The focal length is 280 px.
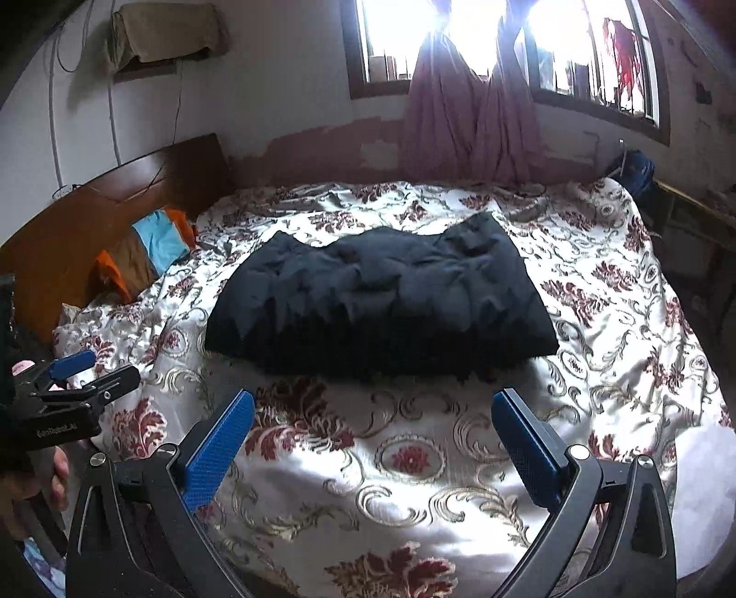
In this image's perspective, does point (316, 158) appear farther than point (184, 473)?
Yes

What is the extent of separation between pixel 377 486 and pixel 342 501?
0.139 feet

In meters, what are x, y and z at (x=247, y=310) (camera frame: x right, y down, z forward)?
(-0.189, 0.000, 0.408)

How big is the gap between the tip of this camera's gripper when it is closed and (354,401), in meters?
0.254

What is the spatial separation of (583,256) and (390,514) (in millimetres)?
856

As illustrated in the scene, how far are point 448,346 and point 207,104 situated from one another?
184.5 centimetres

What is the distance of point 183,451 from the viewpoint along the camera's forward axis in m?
0.070

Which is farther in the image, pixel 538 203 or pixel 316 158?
pixel 316 158

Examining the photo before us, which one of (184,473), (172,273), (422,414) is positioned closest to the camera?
(184,473)

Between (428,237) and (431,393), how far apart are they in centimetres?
30.5

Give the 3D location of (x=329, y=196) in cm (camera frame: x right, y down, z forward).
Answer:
(-17.4, -48.0, 112.0)

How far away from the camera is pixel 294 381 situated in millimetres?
423

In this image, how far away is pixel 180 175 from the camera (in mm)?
1092

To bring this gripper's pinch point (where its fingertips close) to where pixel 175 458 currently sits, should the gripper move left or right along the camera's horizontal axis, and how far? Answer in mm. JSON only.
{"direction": "left", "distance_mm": 63}

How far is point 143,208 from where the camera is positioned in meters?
0.915

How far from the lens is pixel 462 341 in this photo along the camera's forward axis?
32.8cm

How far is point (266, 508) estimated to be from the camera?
0.266m

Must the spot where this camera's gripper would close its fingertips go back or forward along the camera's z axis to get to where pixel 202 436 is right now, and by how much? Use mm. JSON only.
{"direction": "back", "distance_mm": 49}

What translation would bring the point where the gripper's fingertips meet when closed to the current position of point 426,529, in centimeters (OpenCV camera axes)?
(5.5, 18.1, 8.7)

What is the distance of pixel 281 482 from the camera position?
0.281 metres

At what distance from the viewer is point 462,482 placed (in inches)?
10.58

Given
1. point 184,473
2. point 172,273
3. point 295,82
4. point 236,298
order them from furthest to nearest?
point 295,82, point 172,273, point 236,298, point 184,473

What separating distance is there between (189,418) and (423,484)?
37.1 centimetres

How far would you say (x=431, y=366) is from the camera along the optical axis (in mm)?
357

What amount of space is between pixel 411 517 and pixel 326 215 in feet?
2.687

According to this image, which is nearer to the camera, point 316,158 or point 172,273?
point 172,273

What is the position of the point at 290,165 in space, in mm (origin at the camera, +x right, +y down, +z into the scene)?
(-443, -803, 1383)
